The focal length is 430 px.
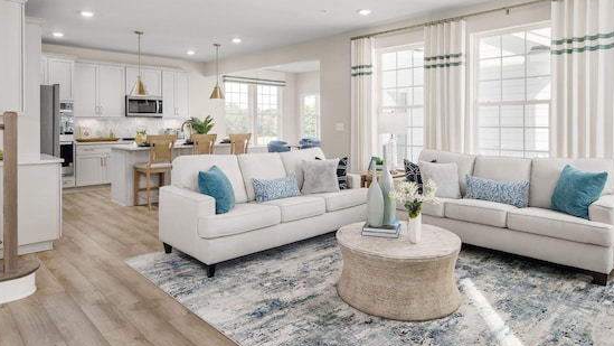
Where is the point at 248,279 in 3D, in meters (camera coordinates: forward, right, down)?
(3.38, -0.46, 0.84)

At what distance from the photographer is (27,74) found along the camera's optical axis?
4.43 m

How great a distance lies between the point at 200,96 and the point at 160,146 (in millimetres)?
3678

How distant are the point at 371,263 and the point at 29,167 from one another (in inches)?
131

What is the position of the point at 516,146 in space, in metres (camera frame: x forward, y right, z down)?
(5.15, 2.48, -0.32)

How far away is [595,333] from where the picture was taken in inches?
100

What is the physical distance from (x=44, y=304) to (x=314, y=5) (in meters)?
4.18

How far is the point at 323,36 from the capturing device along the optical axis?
6.94 metres

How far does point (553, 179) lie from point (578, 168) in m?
0.23

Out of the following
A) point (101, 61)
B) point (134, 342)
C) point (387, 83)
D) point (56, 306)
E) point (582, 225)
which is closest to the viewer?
point (134, 342)

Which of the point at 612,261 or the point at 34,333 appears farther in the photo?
the point at 612,261

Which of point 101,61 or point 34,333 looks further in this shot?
point 101,61

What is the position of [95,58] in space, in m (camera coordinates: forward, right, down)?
(8.11, -4.04, -2.18)

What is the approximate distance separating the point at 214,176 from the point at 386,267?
1.72m

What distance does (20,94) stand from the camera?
4.19 meters

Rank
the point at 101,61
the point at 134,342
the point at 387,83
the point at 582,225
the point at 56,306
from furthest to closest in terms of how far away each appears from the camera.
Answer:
the point at 101,61, the point at 387,83, the point at 582,225, the point at 56,306, the point at 134,342

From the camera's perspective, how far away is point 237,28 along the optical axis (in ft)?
21.1

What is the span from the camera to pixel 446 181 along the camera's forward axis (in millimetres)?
4546

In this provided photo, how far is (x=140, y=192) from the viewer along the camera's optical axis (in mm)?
6436

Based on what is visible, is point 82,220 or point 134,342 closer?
point 134,342

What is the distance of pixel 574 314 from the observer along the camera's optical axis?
2806 mm

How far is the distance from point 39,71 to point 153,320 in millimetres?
3321

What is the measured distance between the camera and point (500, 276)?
352cm
